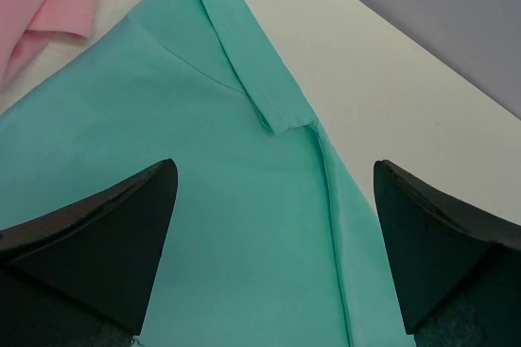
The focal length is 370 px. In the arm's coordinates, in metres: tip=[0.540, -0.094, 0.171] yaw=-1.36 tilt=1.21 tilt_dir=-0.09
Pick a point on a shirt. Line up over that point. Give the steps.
Shirt: pixel (224, 205)
Where the gripper would land: (158, 182)
Offset right in the image ≈ 0.053 m
Offset up in the image ≈ -0.015 m
Image right, in the arm's axes = (cos(yaw), sin(yaw)) = (cos(-1.36), sin(-1.36)) = (0.209, -0.978)
Image up, in the arm's axes = (-sin(yaw), cos(yaw)) = (0.978, 0.209)
Move = offset right · image right + offset up · image up = 0.053 · (0.209, -0.978) + (-0.015) · (0.978, 0.209) = (-0.004, -0.055) m
Goal = tip + move = (0.540, -0.094) + (-0.004, -0.055) = (0.536, -0.149) m
Length of the move = √((-0.004)² + (-0.055)²) = 0.055 m
Lined up already (within 0.02 m)? 0.055 ≥ 0.02, so no
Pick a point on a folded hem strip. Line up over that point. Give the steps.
Folded hem strip: pixel (243, 44)
Where the gripper would land: (158, 182)
Offset right in the image ≈ 0.059 m
Offset up in the image ≈ 0.119 m
Image right, in the arm's axes = (cos(yaw), sin(yaw)) = (cos(-1.36), sin(-1.36)) = (0.209, -0.978)
Image up, in the arm's axes = (-sin(yaw), cos(yaw)) = (0.978, 0.209)
Move = offset right · image right + offset up · image up = 0.059 · (0.209, -0.978) + 0.119 · (0.978, 0.209) = (0.129, -0.033) m
Goal = tip + move = (0.540, -0.094) + (0.129, -0.033) = (0.669, -0.127) m
Length of the move = √(0.129² + (-0.033)²) = 0.133 m
Lined up already (within 0.02 m)? 0.133 ≥ 0.02, so no
